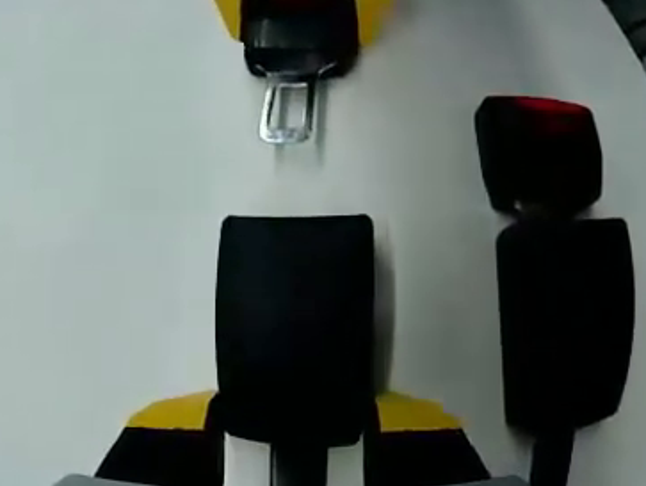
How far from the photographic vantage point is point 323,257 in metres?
0.109

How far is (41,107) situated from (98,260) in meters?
0.120

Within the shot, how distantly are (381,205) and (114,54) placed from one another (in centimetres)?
17.7

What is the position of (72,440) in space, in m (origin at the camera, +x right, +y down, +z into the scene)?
(-0.108, 0.092, 0.124)

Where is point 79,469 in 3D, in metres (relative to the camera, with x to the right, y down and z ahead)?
(-0.104, 0.105, 0.120)

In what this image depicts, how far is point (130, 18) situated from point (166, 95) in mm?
85

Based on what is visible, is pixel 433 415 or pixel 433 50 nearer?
pixel 433 415

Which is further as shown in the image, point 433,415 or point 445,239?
point 445,239

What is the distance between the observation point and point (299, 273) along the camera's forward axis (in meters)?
0.108

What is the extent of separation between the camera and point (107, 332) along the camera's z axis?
136 millimetres

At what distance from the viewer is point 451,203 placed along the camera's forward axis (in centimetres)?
14.1

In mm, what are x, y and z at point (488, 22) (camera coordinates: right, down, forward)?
(93, -116, 165)

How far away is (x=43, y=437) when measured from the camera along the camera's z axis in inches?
4.89

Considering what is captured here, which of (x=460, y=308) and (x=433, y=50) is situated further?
(x=433, y=50)

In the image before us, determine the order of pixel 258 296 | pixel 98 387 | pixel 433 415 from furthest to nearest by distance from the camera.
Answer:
pixel 98 387, pixel 258 296, pixel 433 415

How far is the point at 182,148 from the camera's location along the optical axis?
0.511ft

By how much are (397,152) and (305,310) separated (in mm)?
78

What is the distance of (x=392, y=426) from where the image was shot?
0.083 metres

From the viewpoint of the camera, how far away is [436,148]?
148mm

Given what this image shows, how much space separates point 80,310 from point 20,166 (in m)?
0.103

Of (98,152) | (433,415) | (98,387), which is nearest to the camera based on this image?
(433,415)

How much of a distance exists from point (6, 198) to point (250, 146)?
0.492 feet

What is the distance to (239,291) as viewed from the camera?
0.354 ft
